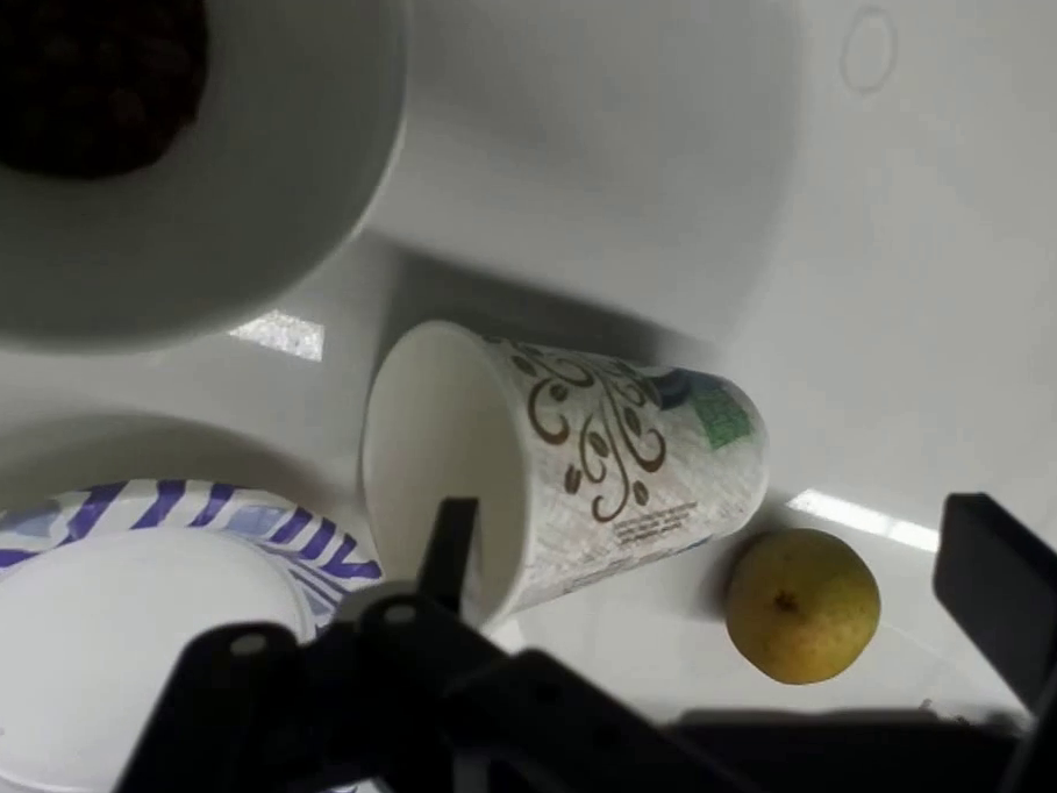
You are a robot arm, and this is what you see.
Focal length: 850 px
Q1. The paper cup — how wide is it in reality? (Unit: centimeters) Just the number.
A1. 7.5

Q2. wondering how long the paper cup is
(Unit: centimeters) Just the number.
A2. 12.8

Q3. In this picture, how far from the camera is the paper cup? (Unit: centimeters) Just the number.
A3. 23.5

